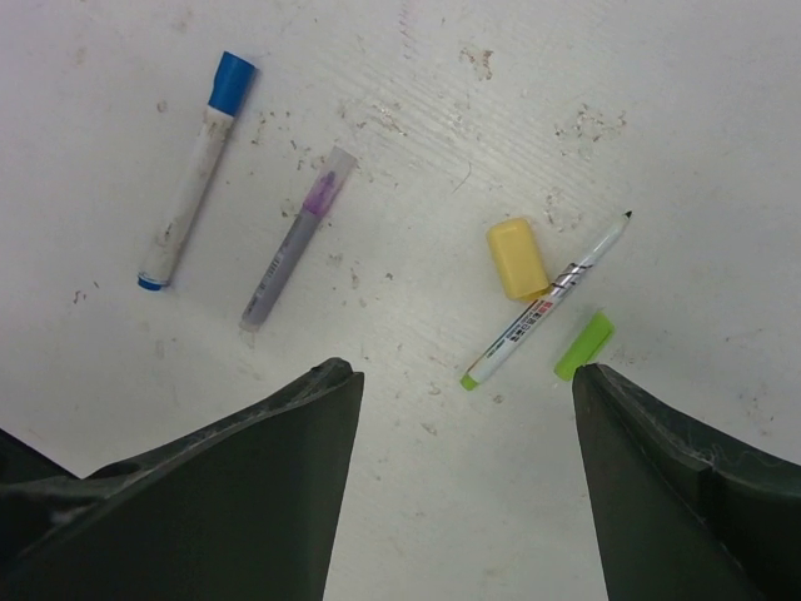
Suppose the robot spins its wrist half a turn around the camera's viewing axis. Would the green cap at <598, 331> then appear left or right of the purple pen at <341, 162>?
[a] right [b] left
[b]
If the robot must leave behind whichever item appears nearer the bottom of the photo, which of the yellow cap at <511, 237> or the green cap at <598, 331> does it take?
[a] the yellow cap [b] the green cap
[a]
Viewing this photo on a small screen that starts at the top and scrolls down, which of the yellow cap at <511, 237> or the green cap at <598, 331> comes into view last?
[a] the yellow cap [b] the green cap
[b]
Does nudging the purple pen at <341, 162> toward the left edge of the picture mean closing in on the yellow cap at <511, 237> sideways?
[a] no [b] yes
[a]
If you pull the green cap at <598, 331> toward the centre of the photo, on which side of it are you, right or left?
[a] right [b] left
[b]
